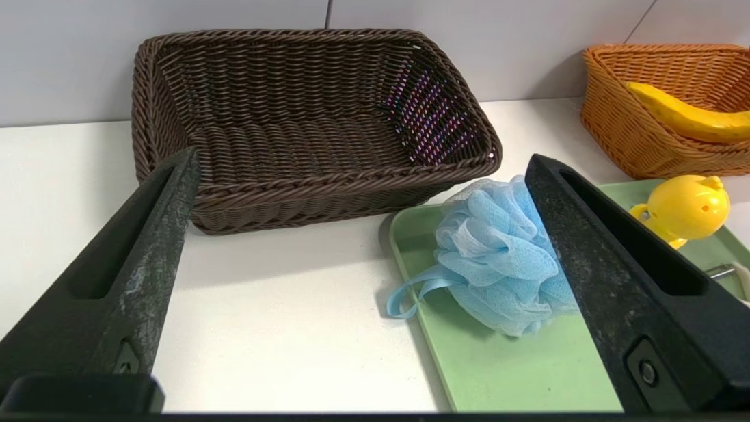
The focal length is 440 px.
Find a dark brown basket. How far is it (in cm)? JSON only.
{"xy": [332, 122], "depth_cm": 49.7}
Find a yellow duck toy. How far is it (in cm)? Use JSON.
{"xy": [685, 207], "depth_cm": 35.0}
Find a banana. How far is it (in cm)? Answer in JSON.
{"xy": [703, 125], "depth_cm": 53.5}
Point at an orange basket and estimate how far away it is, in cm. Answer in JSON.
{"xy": [706, 74], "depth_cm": 62.2}
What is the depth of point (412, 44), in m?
0.467
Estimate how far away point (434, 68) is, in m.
0.450
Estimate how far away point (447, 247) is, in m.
0.347
